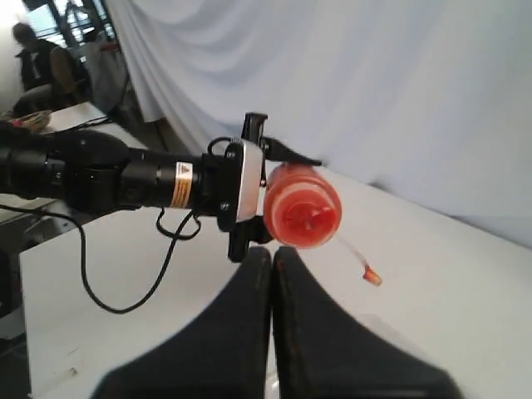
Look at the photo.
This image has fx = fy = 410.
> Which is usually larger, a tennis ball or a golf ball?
A tennis ball is usually larger than a golf ball.
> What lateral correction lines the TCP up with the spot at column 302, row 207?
right by 32 mm
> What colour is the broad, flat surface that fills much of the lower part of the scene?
White
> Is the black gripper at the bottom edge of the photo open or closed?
The gripper looks closed, with its tips together.
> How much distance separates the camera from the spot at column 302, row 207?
340 mm
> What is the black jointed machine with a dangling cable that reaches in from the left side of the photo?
A robot arm
